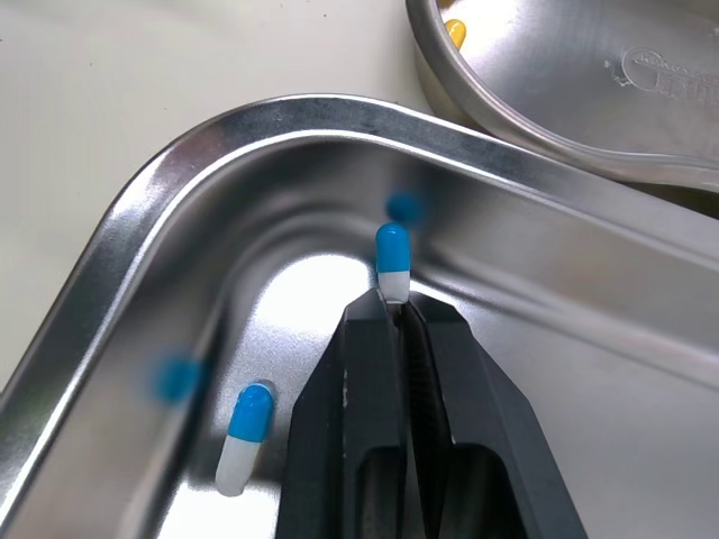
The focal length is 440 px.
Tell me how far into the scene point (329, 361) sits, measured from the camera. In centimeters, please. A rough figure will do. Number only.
8
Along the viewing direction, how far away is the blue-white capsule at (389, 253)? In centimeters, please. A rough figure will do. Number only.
10
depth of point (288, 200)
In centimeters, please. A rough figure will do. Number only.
10
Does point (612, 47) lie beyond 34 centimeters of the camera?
No
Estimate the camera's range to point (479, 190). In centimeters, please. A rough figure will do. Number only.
9
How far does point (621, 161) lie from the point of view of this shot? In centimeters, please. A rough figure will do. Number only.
9
